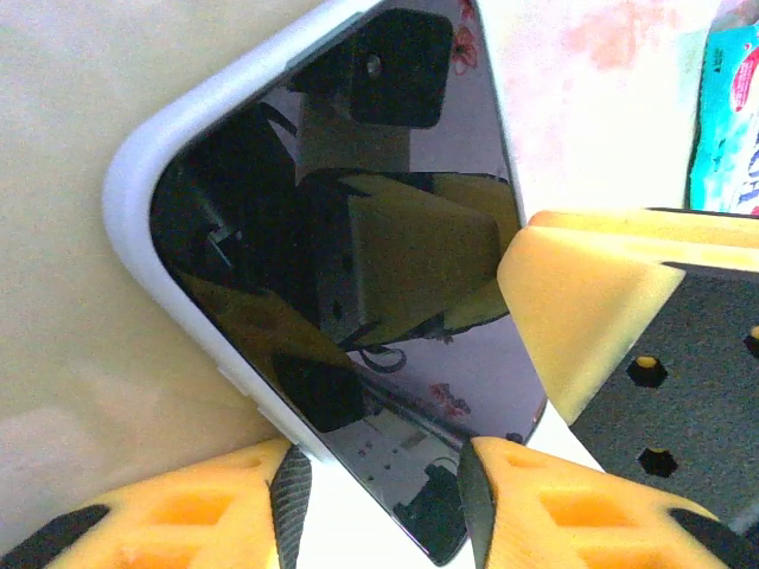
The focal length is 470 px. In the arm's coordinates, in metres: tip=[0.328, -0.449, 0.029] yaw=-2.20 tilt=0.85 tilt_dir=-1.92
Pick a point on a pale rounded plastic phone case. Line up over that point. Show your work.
Pale rounded plastic phone case: at (131, 190)
Going straight down, the gripper lands at: (377, 425)
Gap right in the image ≈ -0.040 m
Gap up in the image ≈ 0.050 m
Image right, in the arm's axes = (cos(yaw), sin(yaw)) = (cos(-2.20), sin(-2.20)) = (-0.589, -0.808)
Image up, in the arm's axes = (-sin(yaw), cos(yaw)) = (0.808, -0.589)
Move = gap right × image right + gap up × image up = -0.040 × (-0.589, -0.808) + 0.050 × (0.808, -0.589) = (0.064, 0.003) m
Goal = tip + move = (0.328, -0.449) + (0.064, 0.003) = (0.392, -0.446) m
Distance to move = √(0.064² + 0.003²) = 0.064 m
Lined up before the move (within 0.02 m)? 0.064 ≥ 0.02, so no
